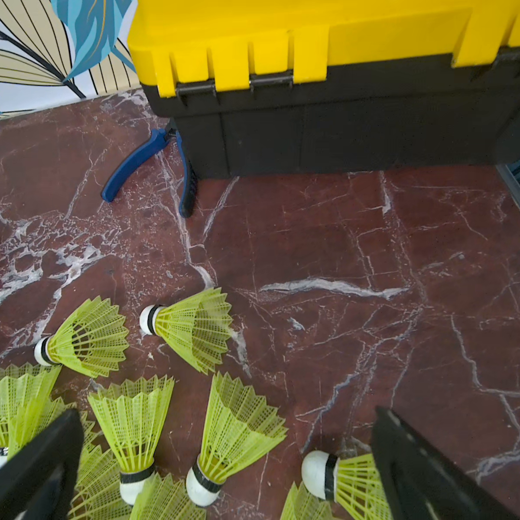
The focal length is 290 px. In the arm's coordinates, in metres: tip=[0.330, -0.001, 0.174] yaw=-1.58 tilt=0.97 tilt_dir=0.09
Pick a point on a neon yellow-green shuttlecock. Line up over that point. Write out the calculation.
Neon yellow-green shuttlecock: pixel (164, 502)
Spot straight below the gripper: (249, 425)
Gap right in the image ≈ -0.068 m
Gap up in the image ≈ -0.048 m
Image right, in the arm's axes = (cos(yaw), sin(yaw)) = (cos(-1.58), sin(-1.58)) = (-0.009, -1.000)
Image up, in the arm's axes = (-sin(yaw), cos(yaw)) = (1.000, -0.009)
Move = gap right × image right + gap up × image up = -0.068 × (-0.009, -1.000) + (-0.048) × (1.000, -0.009) = (-0.047, 0.068) m
Target = tip + move = (0.330, -0.001) + (-0.047, 0.068) = (0.283, 0.067) m
Length of the move = √((-0.047)² + 0.068²) = 0.083 m
Already lined up (within 0.02 m)? 0.083 ≥ 0.02, so no
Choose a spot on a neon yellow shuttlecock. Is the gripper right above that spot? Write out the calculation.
Neon yellow shuttlecock: pixel (86, 345)
Spot straight below the gripper: (249, 425)
Gap right in the image ≈ -0.145 m
Gap up in the image ≈ 0.058 m
Image right, in the arm's axes = (cos(yaw), sin(yaw)) = (cos(-1.58), sin(-1.58)) = (-0.009, -1.000)
Image up, in the arm's axes = (-sin(yaw), cos(yaw)) = (1.000, -0.009)
Move = gap right × image right + gap up × image up = -0.145 × (-0.009, -1.000) + 0.058 × (1.000, -0.009) = (0.059, 0.144) m
Target = tip + move = (0.330, -0.001) + (0.059, 0.144) = (0.389, 0.143) m
Length of the move = √(0.059² + 0.144²) = 0.156 m
Lined up (within 0.02 m)? 0.156 ≥ 0.02, so no
